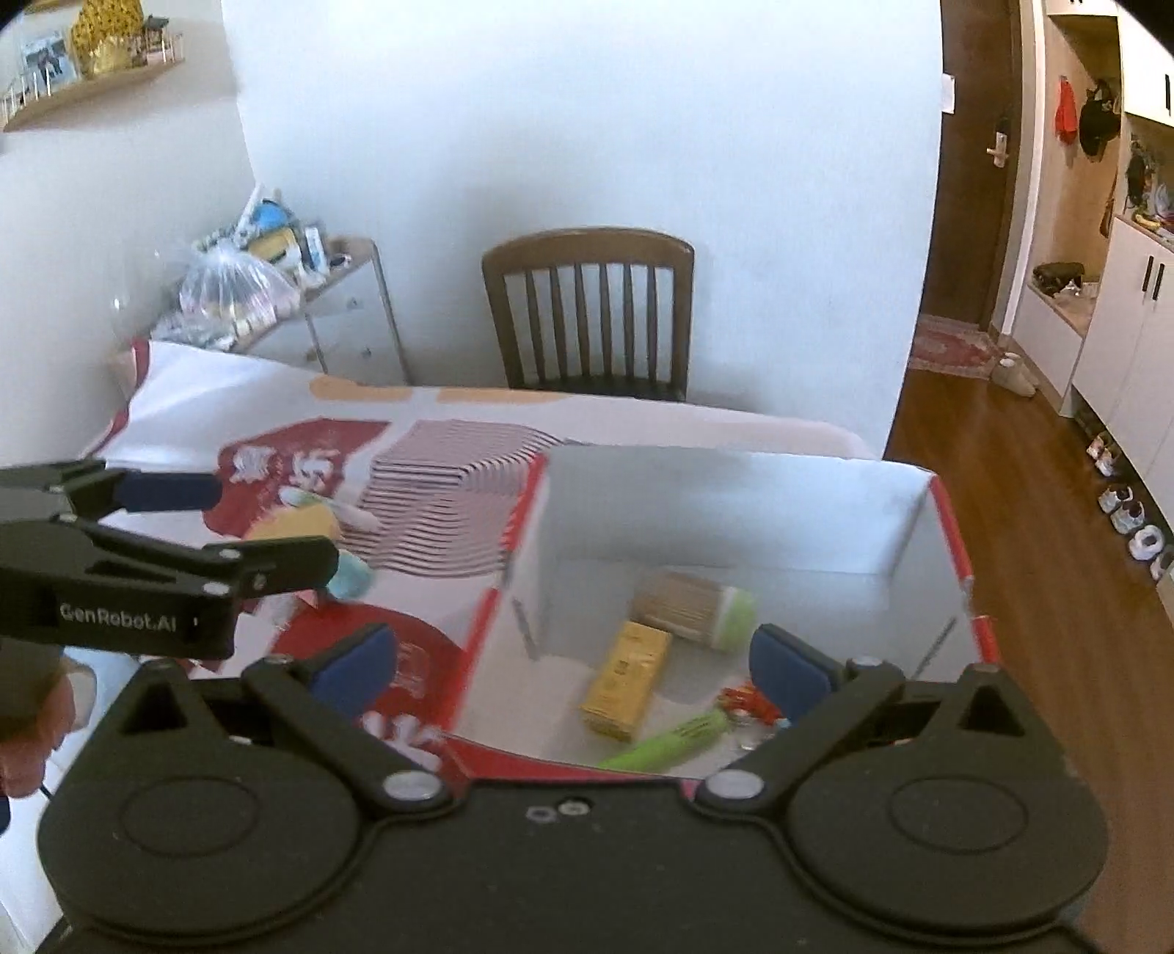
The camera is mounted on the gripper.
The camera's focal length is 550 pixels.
The real width of the yellow case at pixel (x=617, y=700) is roughly 34 millimeters.
The distance between the lens and the yellow case at pixel (x=617, y=700) is 308 millimeters.
